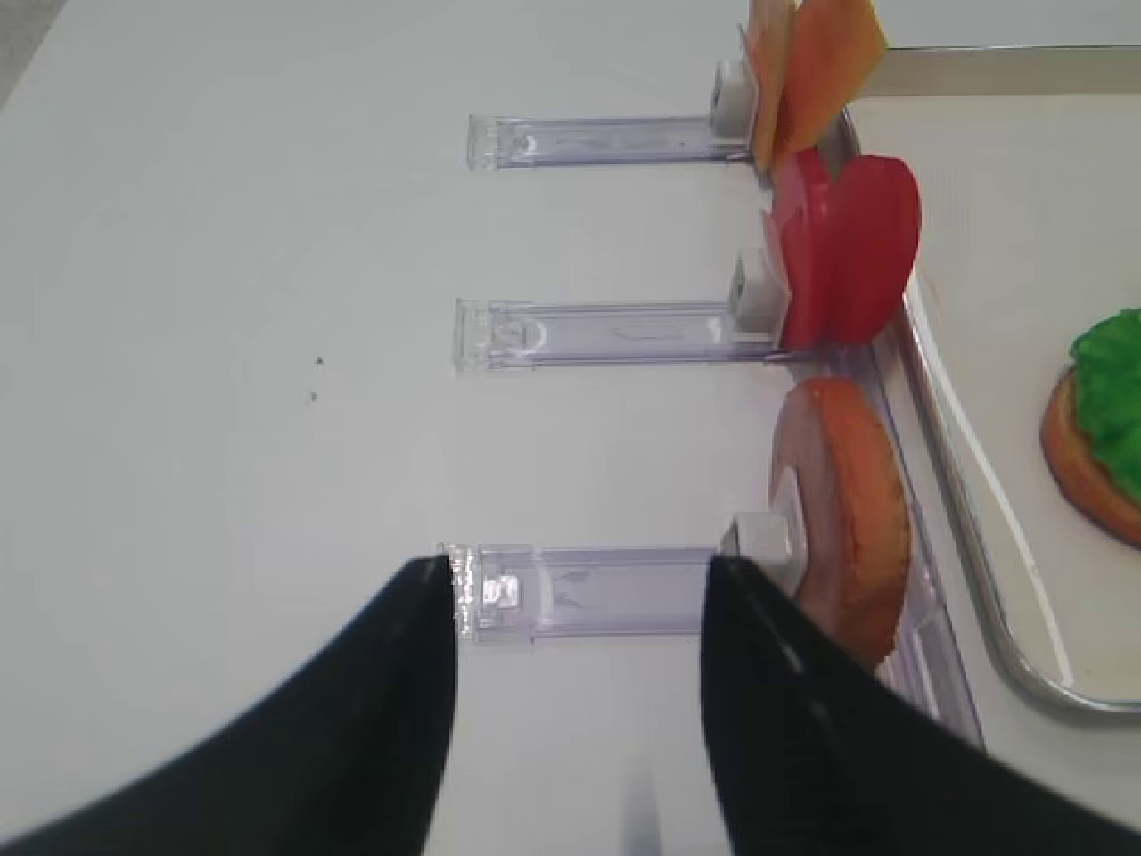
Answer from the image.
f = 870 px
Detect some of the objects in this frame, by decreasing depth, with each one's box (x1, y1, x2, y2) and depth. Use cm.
1. clear plastic rail: [467, 116, 749, 171], 48.8 cm
2. beige tray: [849, 46, 1141, 717], 46.3 cm
3. orange cheese slice toy: [745, 0, 795, 169], 42.2 cm
4. orange cheese slice toy: [772, 0, 888, 164], 40.9 cm
5. clear plastic rail: [455, 300, 804, 371], 40.6 cm
6. toy meat patty: [1041, 309, 1141, 547], 34.6 cm
7. red tomato slice toy: [772, 148, 833, 350], 34.5 cm
8. red tomato slice toy: [825, 155, 922, 344], 33.7 cm
9. clear plastic rail: [442, 544, 715, 642], 33.1 cm
10. toy meat patty: [770, 378, 911, 669], 24.0 cm

